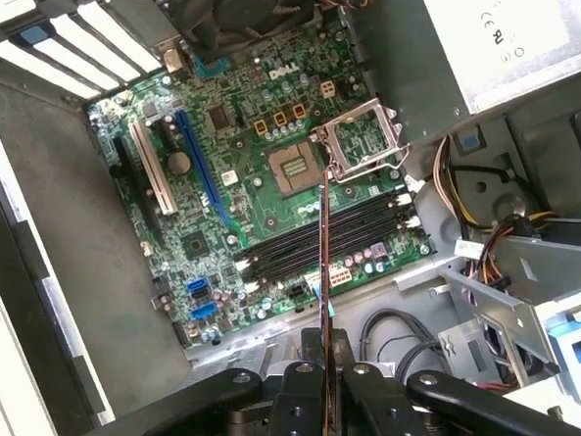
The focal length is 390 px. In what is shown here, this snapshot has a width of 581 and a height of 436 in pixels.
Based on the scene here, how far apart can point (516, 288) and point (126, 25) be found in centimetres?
36.1

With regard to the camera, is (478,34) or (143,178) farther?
(143,178)

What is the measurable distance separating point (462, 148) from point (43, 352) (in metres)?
0.347

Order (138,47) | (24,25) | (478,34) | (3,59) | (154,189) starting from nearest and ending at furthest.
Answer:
(478,34), (24,25), (3,59), (138,47), (154,189)

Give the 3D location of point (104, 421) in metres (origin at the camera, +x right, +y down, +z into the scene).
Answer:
(-0.099, 0.109, 0.205)

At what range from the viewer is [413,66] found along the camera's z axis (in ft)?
0.811

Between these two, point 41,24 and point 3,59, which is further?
point 3,59

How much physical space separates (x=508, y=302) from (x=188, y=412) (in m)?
0.194

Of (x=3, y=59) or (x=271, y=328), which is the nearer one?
(x=3, y=59)

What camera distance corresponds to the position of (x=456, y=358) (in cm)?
30.2

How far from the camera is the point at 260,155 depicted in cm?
34.8

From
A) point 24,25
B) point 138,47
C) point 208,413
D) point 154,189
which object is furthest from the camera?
point 154,189

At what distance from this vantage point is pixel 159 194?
340 mm

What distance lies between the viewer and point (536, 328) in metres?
0.205

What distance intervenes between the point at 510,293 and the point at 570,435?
28.3 centimetres

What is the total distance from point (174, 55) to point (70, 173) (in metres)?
0.129

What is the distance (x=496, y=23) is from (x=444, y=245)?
20.2 cm

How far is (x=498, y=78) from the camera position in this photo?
0.654 ft

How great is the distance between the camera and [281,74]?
34.6 cm

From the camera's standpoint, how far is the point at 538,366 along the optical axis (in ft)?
0.800

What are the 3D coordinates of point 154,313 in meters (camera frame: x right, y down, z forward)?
(-0.119, 0.083, 0.338)

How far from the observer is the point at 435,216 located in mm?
352

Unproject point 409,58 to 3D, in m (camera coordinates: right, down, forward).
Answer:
(0.077, -0.103, 0.249)
